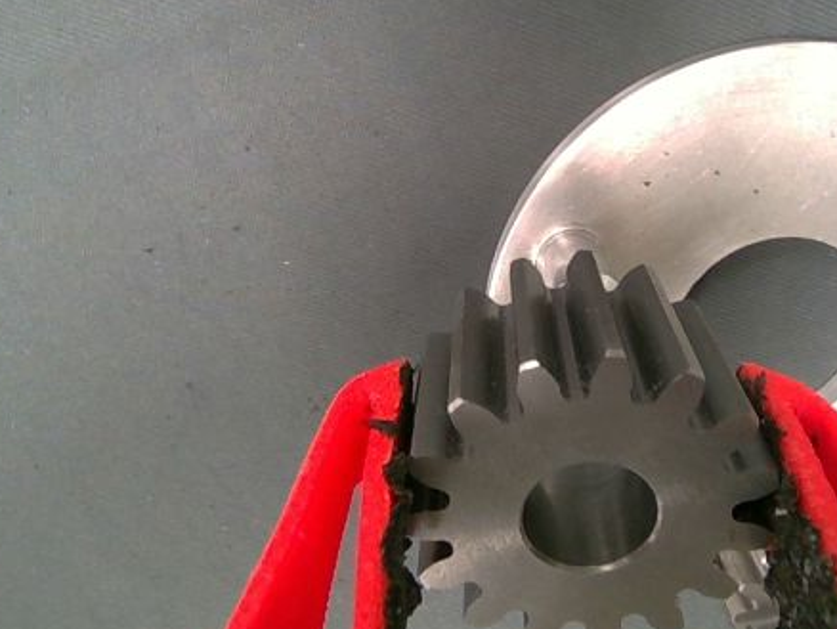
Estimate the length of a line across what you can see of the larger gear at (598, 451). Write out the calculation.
True size ≈ 3.8 cm
Endpoints: (411, 451), (767, 451)
Size in the image = 767 - 411 = 356 px
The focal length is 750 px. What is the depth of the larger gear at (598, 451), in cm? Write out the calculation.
Depth = focal length * true size / size in the image = 750 * 3.8 / 356 = 8.0 cm
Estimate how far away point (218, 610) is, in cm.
19.9
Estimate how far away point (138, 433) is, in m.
0.181
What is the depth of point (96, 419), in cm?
18.0
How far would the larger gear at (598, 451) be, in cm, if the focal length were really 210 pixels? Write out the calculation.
Depth = focal length * true size / size in the image = 210 * 3.8 / 356 = 2.2 cm
